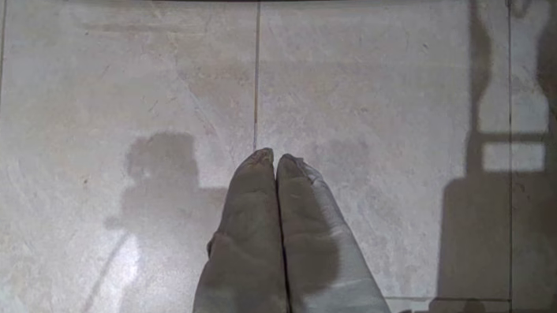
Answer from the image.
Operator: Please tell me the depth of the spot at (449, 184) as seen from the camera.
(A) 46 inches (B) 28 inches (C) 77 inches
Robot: (B) 28 inches
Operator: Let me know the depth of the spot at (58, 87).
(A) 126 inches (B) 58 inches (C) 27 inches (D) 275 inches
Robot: (C) 27 inches
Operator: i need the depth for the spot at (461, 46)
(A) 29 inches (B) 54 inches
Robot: (A) 29 inches
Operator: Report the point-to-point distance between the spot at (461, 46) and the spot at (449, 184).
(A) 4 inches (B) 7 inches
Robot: (B) 7 inches
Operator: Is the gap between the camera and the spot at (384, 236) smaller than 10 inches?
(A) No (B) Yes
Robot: (A) No
